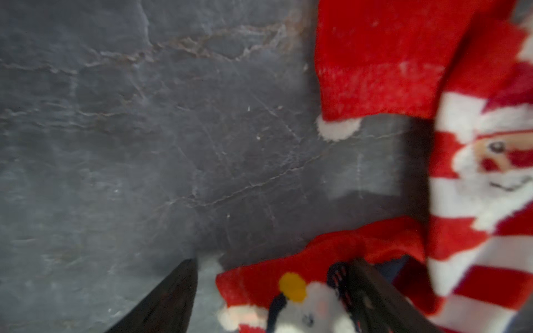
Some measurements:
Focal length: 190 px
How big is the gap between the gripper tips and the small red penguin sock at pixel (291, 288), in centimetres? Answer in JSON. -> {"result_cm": 1.5}
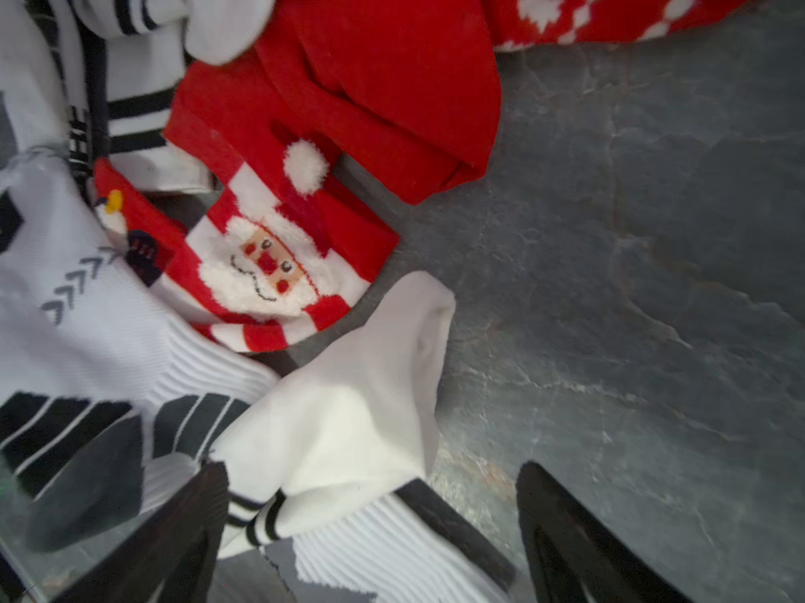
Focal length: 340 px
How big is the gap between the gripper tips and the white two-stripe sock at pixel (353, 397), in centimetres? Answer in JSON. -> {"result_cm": 3.1}
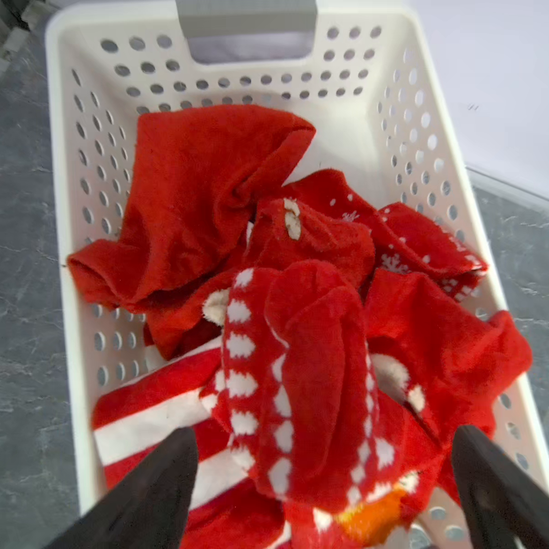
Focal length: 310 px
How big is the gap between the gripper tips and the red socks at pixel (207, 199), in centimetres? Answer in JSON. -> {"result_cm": 13.4}
